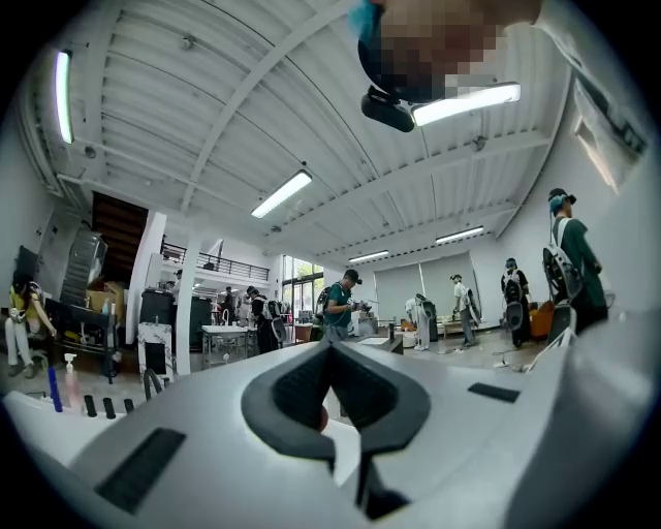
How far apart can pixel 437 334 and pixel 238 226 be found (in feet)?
19.214

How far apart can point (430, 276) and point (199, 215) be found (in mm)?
6376

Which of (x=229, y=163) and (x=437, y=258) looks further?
(x=437, y=258)

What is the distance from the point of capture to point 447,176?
1.950m

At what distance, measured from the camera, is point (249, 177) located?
195.7 cm

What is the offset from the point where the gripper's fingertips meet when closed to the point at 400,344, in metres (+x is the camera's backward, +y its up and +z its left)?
(-1.599, -0.948, -0.891)

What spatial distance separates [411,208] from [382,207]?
0.631m

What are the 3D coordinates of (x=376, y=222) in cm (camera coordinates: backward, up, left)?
(-330.7, 91.8, -107.8)

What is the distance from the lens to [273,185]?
2.172 metres

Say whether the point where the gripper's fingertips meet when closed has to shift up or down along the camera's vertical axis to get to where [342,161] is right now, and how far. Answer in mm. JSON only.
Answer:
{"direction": "up", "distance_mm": 1406}

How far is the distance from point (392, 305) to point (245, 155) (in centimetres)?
551.9

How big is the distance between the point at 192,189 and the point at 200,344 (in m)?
2.669

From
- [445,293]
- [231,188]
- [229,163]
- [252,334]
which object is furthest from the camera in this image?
[445,293]

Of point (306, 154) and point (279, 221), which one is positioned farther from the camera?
point (279, 221)

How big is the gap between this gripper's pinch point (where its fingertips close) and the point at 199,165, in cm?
242.5

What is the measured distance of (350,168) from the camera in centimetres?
195.5

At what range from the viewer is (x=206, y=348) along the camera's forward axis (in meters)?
2.174

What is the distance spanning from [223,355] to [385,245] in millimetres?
4441

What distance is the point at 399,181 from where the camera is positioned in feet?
6.249

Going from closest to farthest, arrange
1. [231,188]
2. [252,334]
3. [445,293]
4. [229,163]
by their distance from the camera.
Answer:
[229,163] < [231,188] < [252,334] < [445,293]

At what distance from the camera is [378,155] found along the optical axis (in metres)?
1.725

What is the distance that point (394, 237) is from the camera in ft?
12.478

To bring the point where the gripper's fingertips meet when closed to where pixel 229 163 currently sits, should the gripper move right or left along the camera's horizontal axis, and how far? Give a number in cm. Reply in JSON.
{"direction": "left", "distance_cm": 131.7}

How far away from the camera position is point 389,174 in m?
1.981

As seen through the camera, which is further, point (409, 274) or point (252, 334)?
point (409, 274)

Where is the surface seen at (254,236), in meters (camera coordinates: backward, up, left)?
(-3.435, 0.656, 1.713)

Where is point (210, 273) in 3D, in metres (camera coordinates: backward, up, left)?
(-4.960, -0.342, 4.328)
